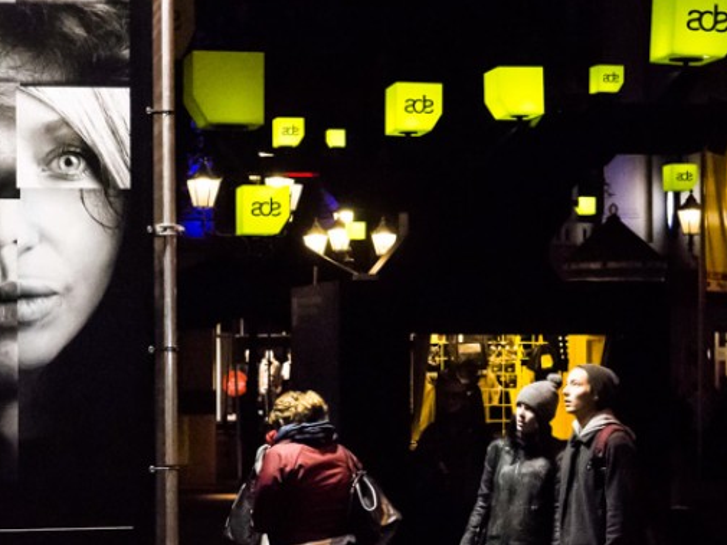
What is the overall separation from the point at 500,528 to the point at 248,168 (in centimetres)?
1590

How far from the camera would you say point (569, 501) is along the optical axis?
9517mm

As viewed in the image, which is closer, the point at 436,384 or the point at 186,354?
the point at 436,384

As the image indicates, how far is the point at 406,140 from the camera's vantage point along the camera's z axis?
23.5 m

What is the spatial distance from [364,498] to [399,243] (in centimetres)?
939

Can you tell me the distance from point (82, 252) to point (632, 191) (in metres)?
49.1

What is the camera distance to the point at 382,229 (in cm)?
2882

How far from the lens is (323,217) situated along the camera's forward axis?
30.2 metres

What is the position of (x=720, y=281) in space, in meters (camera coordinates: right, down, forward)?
(4.31, 0.11, 25.77)

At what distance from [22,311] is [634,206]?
49005 mm

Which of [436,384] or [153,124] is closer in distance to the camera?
[153,124]

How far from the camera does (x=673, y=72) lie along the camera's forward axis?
49619 millimetres

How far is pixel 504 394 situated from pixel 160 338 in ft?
32.1

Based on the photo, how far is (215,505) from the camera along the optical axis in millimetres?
26635

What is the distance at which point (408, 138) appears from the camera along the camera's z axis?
2365 cm

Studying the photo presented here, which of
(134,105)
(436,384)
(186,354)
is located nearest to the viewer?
(134,105)

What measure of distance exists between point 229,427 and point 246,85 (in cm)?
1038

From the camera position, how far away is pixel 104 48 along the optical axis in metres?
8.56

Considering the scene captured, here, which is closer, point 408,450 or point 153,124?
point 153,124

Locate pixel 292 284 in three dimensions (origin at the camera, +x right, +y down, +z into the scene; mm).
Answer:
(-863, 140, 25771)

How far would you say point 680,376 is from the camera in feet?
170

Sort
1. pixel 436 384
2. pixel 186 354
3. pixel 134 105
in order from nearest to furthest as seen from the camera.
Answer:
pixel 134 105 < pixel 436 384 < pixel 186 354

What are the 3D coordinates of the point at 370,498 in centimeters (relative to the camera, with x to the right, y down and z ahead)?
(3, 99, 922)
